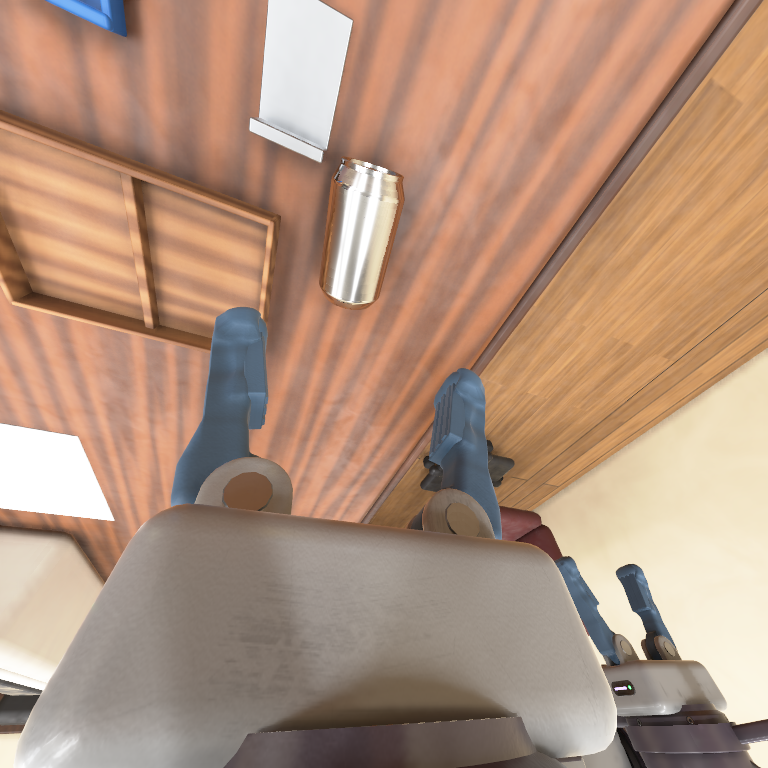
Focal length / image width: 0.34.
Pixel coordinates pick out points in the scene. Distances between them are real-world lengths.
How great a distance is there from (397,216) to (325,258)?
0.076 metres

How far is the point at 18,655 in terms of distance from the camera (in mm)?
651

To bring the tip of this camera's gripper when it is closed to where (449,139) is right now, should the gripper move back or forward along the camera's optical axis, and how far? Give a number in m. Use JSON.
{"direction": "forward", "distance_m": 0.144}

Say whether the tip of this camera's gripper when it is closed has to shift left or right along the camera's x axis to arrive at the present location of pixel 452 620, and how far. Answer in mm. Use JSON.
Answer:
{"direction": "right", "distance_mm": 20}

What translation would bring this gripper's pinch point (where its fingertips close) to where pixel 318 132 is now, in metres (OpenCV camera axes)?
(-0.047, -0.210, 0.135)

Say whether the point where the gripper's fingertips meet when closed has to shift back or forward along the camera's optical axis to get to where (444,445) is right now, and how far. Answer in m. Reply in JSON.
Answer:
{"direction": "back", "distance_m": 0.023}

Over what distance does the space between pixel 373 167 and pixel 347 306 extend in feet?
0.416

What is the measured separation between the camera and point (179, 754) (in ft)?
0.090

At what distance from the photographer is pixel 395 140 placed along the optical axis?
0.869 feet

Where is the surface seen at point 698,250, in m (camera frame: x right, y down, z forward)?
(1.149, -0.488, 1.075)

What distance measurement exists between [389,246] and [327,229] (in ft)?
0.192

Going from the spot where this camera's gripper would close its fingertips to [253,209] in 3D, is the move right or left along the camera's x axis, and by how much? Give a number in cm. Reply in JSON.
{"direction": "left", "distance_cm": 11.6}

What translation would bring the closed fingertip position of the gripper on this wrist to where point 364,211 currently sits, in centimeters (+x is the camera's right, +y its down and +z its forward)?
(-0.6, -13.3, 12.1)

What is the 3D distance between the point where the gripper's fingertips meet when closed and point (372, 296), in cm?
19.6

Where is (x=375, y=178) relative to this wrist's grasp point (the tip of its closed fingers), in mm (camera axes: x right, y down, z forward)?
(3, -153, 111)

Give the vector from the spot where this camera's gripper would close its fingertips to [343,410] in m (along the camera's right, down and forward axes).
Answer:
(-0.057, 0.053, 0.366)

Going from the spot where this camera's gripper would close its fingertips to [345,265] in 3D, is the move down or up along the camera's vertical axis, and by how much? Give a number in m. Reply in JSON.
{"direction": "up", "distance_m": 0.100}

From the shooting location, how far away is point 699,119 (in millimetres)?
836

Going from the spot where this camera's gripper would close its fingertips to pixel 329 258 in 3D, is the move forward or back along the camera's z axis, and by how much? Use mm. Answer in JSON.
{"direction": "forward", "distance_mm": 154}

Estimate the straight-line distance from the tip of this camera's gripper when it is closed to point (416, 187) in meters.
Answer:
0.251
